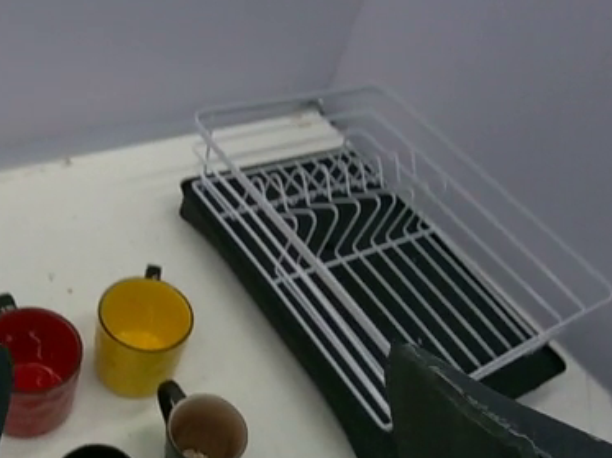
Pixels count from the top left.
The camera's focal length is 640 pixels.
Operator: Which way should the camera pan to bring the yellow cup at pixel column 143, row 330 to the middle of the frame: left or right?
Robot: left
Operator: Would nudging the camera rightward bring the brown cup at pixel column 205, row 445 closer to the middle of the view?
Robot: no
